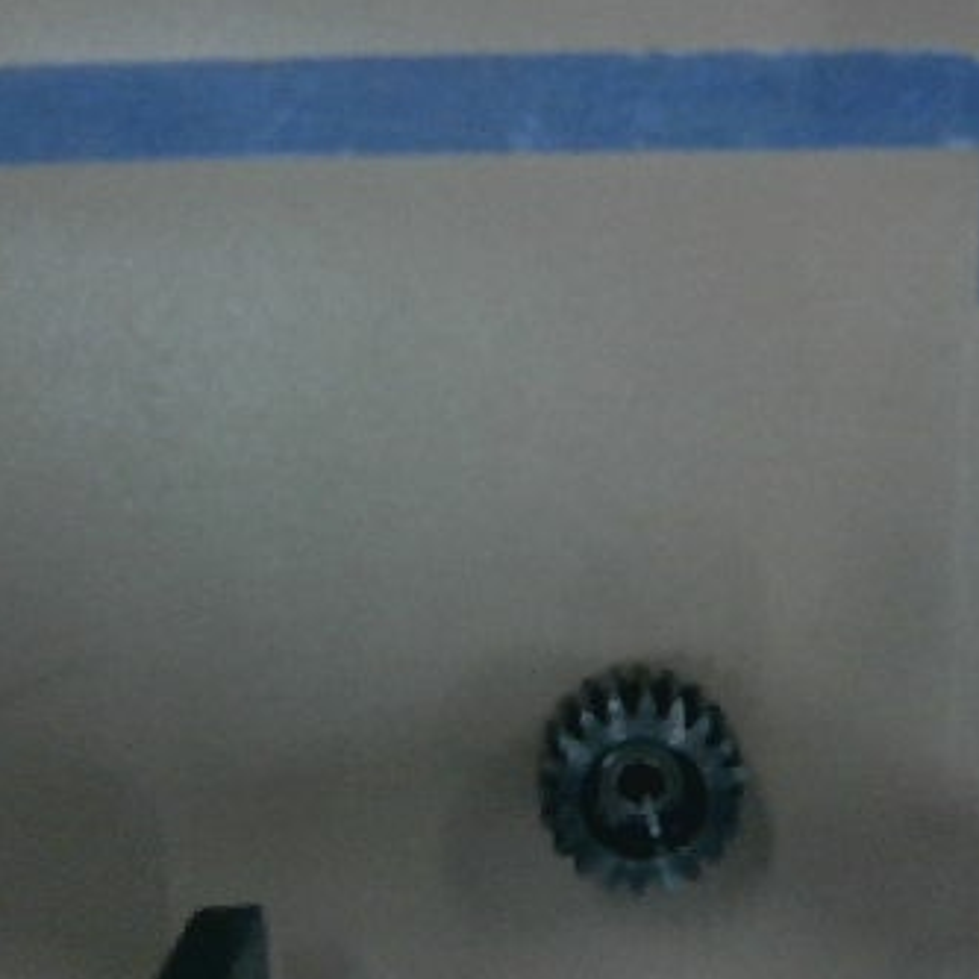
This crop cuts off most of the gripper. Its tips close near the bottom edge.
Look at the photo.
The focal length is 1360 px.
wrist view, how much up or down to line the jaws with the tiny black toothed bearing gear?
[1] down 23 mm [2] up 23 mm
[2]
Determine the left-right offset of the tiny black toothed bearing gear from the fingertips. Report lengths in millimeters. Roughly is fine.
left 4 mm
